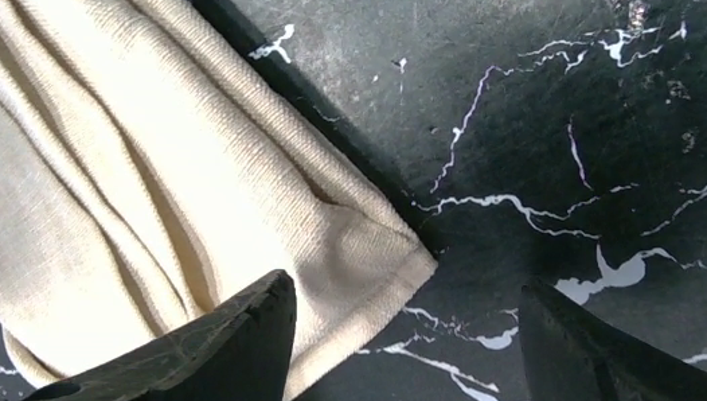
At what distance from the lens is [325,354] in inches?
7.08

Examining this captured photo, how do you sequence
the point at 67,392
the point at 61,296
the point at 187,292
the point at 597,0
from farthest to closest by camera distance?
the point at 61,296
the point at 187,292
the point at 597,0
the point at 67,392

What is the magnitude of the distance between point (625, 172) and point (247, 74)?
96 mm

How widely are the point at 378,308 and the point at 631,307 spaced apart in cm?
6.9

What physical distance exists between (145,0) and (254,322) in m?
0.092

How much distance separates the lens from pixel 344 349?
0.177 m

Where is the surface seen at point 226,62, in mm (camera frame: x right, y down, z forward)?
(-32, -35, 152)

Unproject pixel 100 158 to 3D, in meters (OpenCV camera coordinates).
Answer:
(-0.076, -0.013, 0.185)

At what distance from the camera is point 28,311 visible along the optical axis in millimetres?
220

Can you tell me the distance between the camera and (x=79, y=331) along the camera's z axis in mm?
212

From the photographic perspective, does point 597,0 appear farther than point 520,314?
No

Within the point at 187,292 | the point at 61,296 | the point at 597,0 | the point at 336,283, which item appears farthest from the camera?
the point at 61,296

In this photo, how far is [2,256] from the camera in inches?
8.60

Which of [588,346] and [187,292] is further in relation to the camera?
[187,292]

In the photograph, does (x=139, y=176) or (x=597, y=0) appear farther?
(x=139, y=176)

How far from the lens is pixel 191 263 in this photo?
184 millimetres

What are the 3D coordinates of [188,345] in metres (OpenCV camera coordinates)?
(-0.027, 0.024, 0.097)

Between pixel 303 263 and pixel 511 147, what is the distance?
0.206 ft

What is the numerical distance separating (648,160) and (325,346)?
10.6cm

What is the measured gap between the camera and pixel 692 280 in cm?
13.3

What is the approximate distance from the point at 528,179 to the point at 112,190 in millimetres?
127

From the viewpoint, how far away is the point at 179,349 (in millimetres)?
96

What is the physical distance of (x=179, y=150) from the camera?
0.166 m
